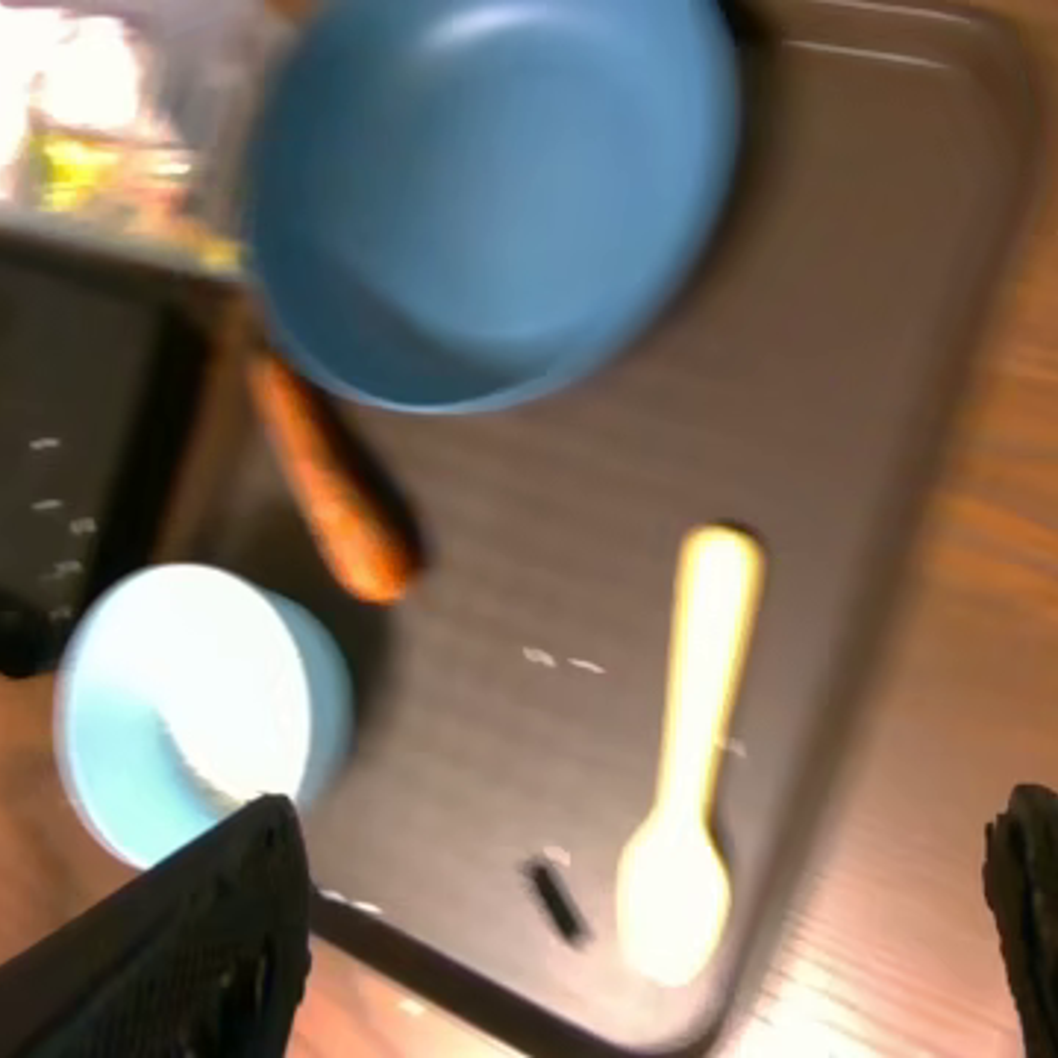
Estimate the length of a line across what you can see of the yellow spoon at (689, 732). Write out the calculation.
True size ≈ 16.4 cm
Edges: (664, 982), (710, 526)
Size in the image = √((710 − 664)² + (982 − 526)²) = 458 px
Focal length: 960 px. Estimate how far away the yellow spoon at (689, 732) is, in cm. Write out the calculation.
Distance = focal length × true size / size in the image = 960 × 16.4 / 458 = 34.4 cm
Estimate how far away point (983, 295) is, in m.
0.334
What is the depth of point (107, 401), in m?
0.459
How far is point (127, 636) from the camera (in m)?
0.398
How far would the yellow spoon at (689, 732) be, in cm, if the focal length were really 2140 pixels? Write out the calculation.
Distance = focal length × true size / size in the image = 2140 × 16.4 / 458 = 76.6 cm
